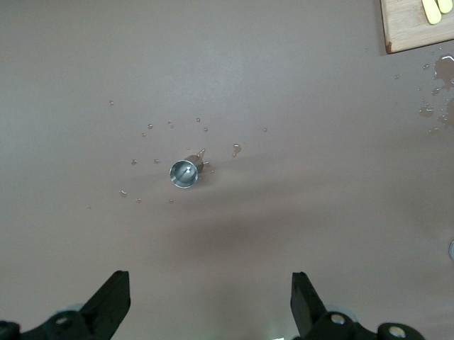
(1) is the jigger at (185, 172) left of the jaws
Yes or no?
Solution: yes
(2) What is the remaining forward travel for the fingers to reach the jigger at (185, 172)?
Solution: ~12.4 inches
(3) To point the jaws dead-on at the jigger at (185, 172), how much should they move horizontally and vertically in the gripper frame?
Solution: 2.6 inches left; 1.4 inches up
